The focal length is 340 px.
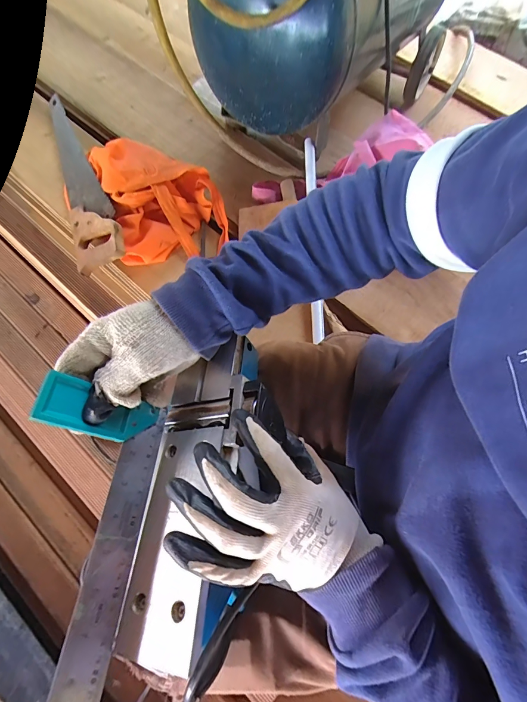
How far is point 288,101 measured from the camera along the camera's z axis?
23.36 inches

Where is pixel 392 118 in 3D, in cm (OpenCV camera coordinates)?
(24.9, -44.8, 65.4)

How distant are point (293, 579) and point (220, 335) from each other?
206 mm

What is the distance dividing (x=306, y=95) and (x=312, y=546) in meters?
0.666

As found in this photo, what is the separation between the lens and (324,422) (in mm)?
387

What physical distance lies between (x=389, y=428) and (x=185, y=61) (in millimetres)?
1088

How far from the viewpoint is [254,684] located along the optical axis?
0.961ft

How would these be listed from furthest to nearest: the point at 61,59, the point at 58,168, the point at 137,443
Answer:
the point at 61,59 → the point at 58,168 → the point at 137,443

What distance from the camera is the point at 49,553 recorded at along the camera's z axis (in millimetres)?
741

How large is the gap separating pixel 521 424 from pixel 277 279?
0.207 metres

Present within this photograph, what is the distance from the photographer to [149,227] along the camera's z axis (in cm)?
63.6

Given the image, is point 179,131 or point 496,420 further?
point 179,131

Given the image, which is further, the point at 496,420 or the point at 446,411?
the point at 446,411

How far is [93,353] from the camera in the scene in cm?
28.8

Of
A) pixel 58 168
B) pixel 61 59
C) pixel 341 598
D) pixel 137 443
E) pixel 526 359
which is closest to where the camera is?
pixel 526 359

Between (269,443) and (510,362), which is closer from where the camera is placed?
(510,362)

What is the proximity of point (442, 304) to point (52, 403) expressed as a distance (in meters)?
0.600

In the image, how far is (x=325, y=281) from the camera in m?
0.333

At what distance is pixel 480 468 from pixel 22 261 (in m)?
1.227

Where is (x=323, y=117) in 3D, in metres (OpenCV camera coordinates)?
(0.110, -0.428, 0.622)

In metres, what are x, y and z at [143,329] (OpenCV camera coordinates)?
(-0.099, -0.018, 0.281)

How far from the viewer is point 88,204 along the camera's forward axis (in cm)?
65.9

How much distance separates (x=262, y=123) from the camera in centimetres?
63.8
